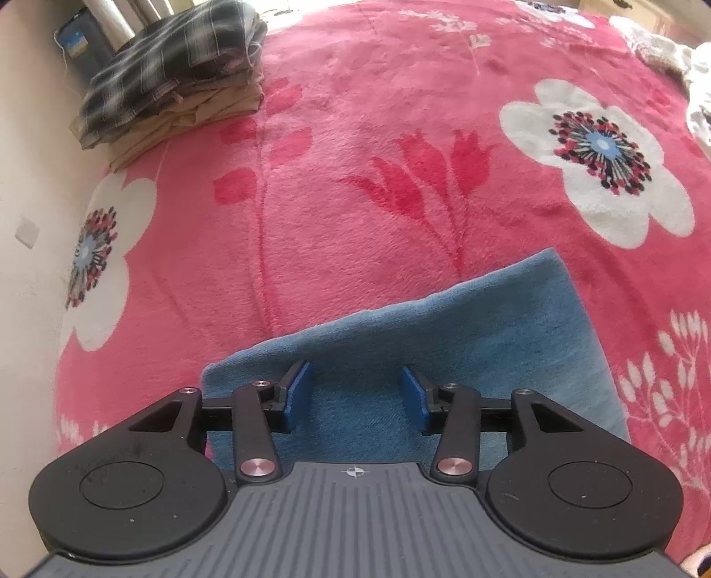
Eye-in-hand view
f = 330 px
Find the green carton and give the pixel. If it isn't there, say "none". none
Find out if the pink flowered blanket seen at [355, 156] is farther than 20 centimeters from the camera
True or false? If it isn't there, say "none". True.
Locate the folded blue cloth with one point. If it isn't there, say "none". [449, 356]
